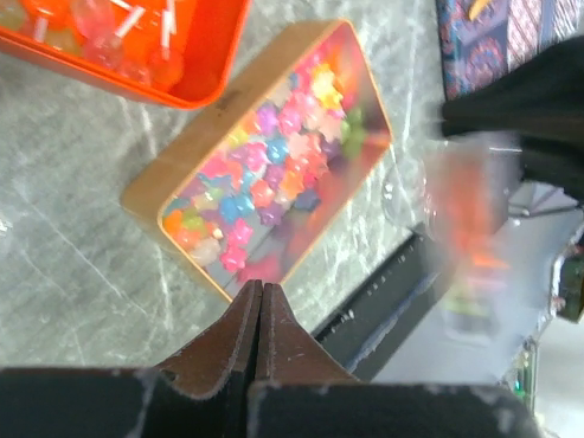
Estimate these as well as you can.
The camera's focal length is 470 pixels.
The surface at (250, 240) is farther from the camera than the orange tray at (85, 11) by 4.8 inches.
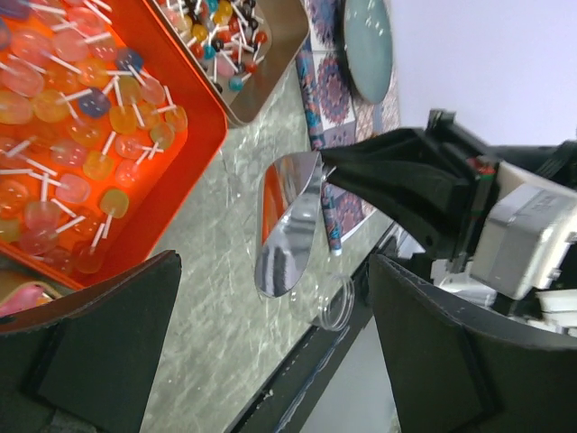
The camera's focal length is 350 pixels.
The surface at (322, 81) is farther from the camera than the empty silver scoop at (289, 226) by 14.4 inches.
